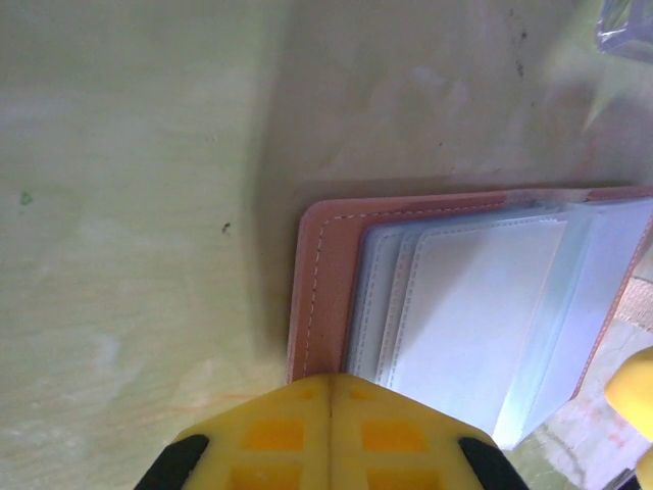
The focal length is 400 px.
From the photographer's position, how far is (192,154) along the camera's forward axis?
0.205 feet

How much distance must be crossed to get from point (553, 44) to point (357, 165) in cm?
6.3

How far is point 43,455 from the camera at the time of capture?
0.068 m

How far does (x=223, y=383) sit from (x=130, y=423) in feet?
0.060

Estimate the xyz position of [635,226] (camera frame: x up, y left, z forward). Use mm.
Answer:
(7, -116, 149)

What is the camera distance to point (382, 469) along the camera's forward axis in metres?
0.058

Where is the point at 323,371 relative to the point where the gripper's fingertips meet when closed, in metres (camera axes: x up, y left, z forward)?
(0.001, 0.002, -0.005)

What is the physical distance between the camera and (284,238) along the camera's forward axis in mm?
78

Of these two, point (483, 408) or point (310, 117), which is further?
point (483, 408)

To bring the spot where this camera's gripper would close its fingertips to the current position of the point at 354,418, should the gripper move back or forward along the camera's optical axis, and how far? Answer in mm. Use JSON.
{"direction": "back", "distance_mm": 25}

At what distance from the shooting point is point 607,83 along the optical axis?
0.384 feet

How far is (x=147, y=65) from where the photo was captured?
0.055 m

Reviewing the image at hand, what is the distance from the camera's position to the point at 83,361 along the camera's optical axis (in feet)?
0.216

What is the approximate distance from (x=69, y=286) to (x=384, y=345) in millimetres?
63

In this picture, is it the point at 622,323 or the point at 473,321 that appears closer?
the point at 473,321

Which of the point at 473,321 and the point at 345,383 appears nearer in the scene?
the point at 345,383

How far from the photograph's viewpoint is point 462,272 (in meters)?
0.096

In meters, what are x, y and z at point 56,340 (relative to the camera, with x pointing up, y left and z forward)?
(-0.015, 0.042, 0.062)

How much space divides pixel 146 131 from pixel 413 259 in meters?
0.057

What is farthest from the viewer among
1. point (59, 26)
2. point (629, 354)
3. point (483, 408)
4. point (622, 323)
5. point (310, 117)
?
point (629, 354)

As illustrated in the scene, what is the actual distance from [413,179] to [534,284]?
5.5cm

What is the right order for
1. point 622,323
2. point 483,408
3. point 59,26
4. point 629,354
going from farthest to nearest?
point 629,354 → point 622,323 → point 483,408 → point 59,26

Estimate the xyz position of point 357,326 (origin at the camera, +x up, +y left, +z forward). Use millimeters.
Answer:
(-18, -7, 87)

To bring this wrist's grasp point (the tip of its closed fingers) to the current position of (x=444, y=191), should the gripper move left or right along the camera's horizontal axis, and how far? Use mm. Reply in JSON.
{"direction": "right", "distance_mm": 27}

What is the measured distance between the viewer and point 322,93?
0.070 meters

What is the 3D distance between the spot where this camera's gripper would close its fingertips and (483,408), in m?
0.065

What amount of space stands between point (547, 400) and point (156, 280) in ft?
0.525
